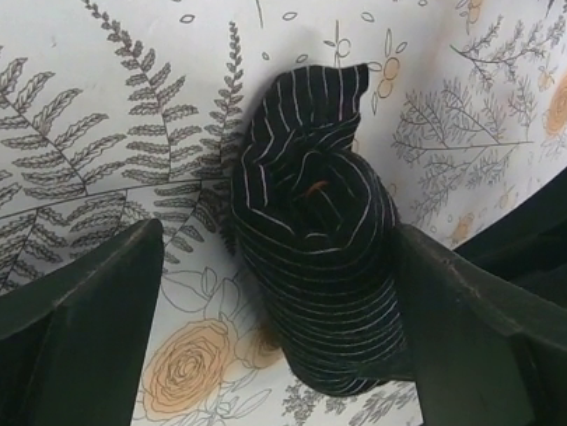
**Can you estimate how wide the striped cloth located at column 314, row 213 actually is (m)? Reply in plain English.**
The striped cloth located at column 314, row 213 has a width of 0.051 metres.

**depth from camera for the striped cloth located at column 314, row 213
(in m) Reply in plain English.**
The distance from the camera to the striped cloth located at column 314, row 213 is 0.170 metres.

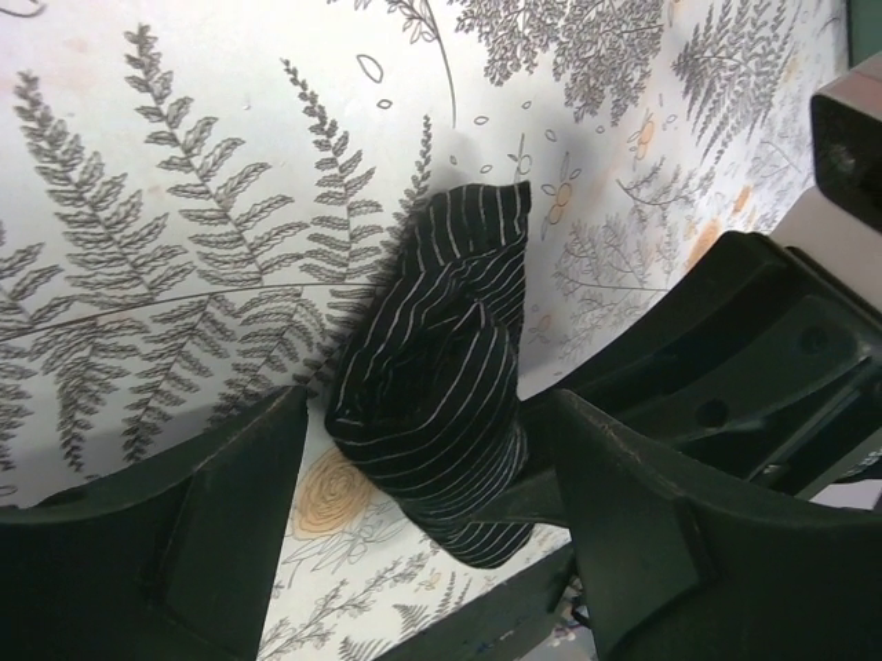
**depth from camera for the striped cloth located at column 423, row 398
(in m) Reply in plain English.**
The distance from the camera to the striped cloth located at column 423, row 398 is 0.144 metres.

